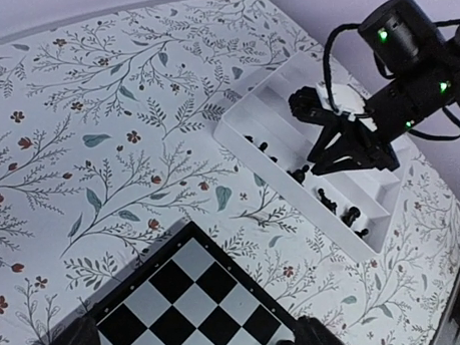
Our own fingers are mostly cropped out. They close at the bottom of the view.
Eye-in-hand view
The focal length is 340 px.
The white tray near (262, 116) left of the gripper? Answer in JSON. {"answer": false}
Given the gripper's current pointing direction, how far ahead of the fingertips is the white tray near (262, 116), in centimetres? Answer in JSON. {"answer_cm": 38.4}
